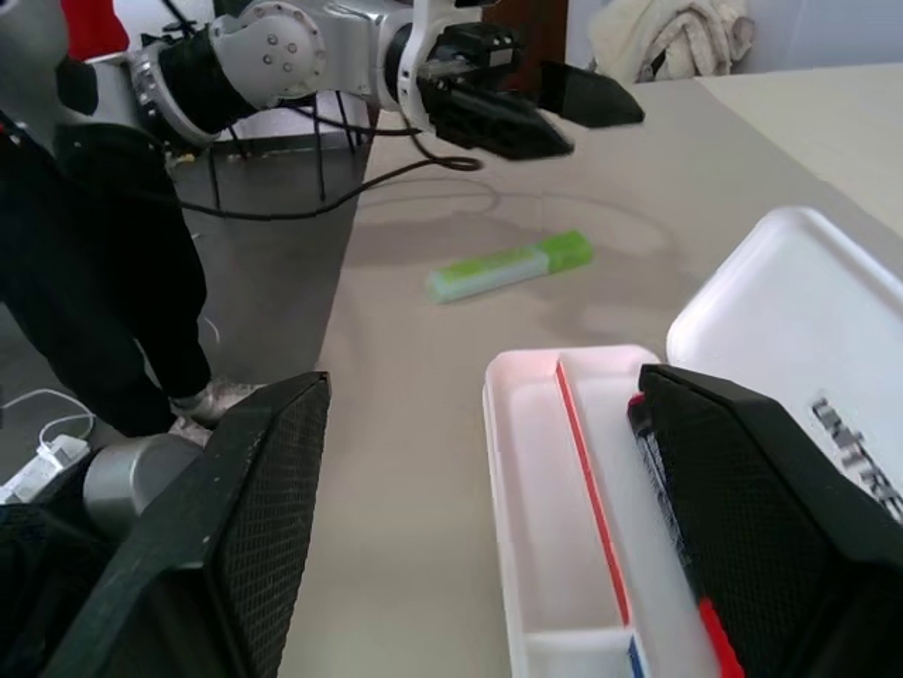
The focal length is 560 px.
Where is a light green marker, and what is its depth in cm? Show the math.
Position in the image: (569, 250)
Opposite edges: (429, 289), (590, 244)
Apparent size = √((590 - 429)² + (289 - 244)²) = 167 px
True size ≈ 11.4 cm
Distance from the camera = focal length · true size / apparent size = 560 · 11.4 / 167 = 38.2 cm
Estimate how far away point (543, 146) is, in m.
0.290
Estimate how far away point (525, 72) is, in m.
0.313
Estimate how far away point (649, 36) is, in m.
1.242
